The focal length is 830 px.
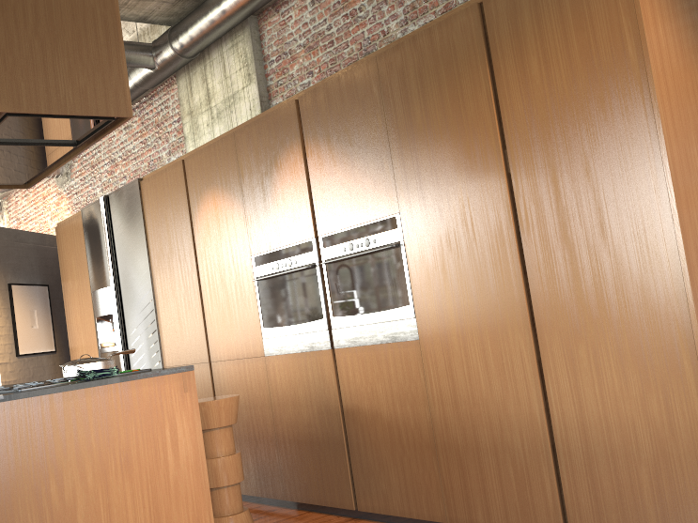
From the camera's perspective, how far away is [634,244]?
13.0 ft

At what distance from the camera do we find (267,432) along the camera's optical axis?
654cm

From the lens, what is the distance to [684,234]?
12.4 ft

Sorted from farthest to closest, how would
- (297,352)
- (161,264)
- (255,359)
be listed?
(161,264), (255,359), (297,352)

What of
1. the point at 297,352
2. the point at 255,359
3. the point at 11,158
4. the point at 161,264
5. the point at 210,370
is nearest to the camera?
the point at 11,158

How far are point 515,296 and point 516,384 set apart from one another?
1.59 feet

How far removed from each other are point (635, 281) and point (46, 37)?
9.83 feet

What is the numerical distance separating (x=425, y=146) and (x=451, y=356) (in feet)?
4.11

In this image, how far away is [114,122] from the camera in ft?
13.8

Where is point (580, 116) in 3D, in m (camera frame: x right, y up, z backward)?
(1.14, 0.71, -4.14)

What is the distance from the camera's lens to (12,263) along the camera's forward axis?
401 inches

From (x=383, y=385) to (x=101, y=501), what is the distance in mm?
2228

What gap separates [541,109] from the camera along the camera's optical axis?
4315 millimetres

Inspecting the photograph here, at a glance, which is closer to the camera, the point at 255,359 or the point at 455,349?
the point at 455,349

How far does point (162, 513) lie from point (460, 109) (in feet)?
8.79

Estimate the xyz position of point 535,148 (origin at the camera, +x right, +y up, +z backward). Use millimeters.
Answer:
(970, 586, -4359)

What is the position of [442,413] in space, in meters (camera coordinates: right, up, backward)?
(0.56, -0.91, -5.02)

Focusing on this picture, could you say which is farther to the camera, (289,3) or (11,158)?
(289,3)

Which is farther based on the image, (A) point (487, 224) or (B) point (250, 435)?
(B) point (250, 435)

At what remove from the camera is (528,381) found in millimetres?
4501

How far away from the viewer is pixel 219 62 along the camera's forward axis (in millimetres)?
8246

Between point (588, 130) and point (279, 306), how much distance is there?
2.94 meters

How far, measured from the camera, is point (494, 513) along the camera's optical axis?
15.6 feet
